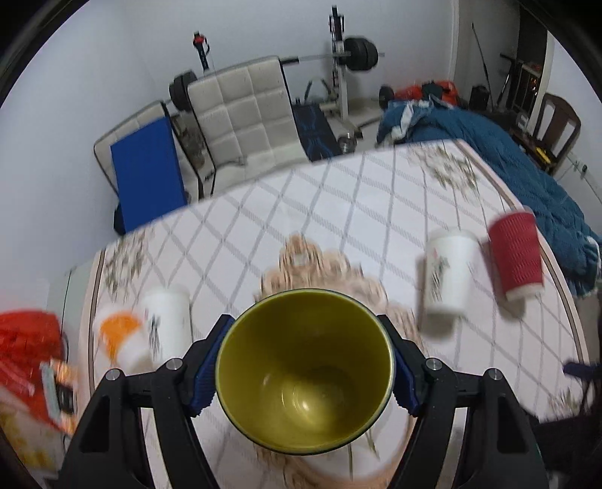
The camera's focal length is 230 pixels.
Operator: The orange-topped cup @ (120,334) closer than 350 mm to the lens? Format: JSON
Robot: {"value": true}
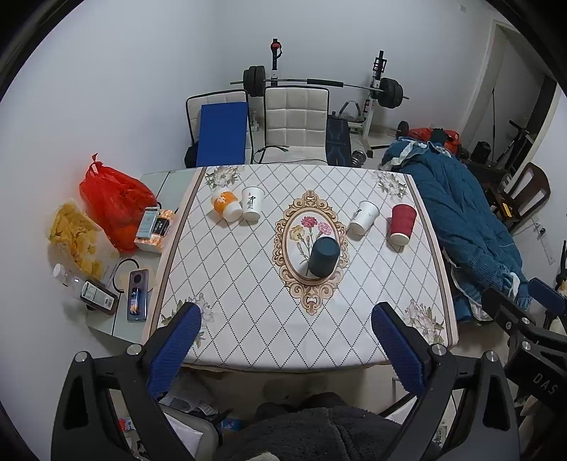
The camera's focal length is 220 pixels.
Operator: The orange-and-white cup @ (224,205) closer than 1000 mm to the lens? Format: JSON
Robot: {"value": true}
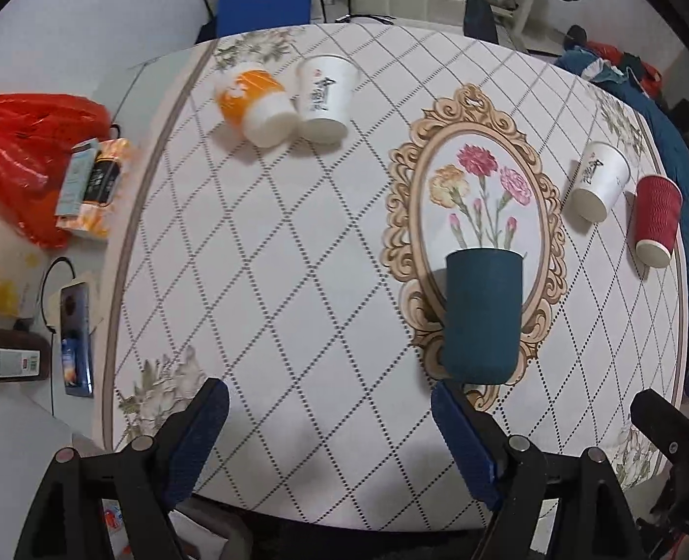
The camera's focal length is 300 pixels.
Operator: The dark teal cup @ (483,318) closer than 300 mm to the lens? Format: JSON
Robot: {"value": true}
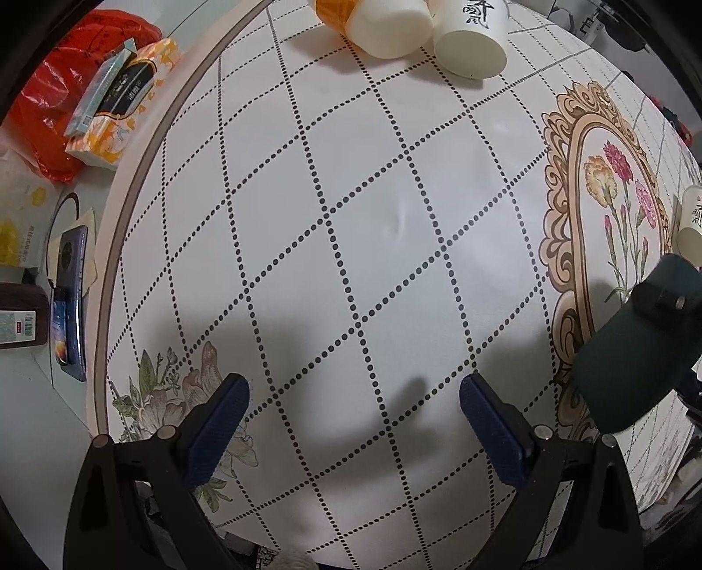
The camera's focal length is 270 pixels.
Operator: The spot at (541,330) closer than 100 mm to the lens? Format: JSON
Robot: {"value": false}
